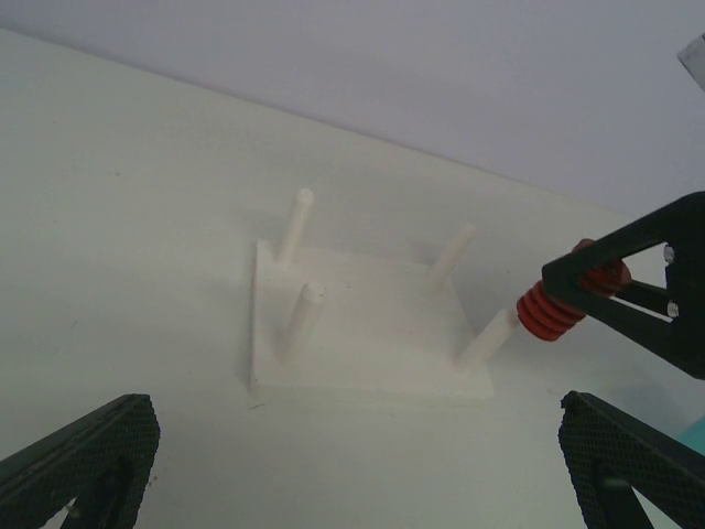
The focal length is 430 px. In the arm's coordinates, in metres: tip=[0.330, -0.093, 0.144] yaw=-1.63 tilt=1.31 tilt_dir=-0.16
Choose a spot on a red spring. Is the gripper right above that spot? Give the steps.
Red spring: at (546, 316)
Going straight down, the gripper lands: below the picture
Offset right in the picture ≈ 0.114 m
Offset up in the picture ≈ 0.094 m
Picture right, in the arm's axes = (cos(yaw), sin(yaw)) = (cos(-1.63), sin(-1.63)) = (-0.059, -0.998)
Picture up, in the arm's axes = (-sin(yaw), cos(yaw)) = (0.998, -0.059)
Move = offset right · picture right + offset up · picture up = 0.114 · (-0.059, -0.998) + 0.094 · (0.998, -0.059) = (0.087, -0.119) m
New position = tip + move = (0.330, -0.093) + (0.087, -0.119) = (0.417, -0.212) m
Distance to move = √(0.087² + (-0.119)²) = 0.147 m
Lined up (within 0.02 m)? 0.147 ≥ 0.02, so no
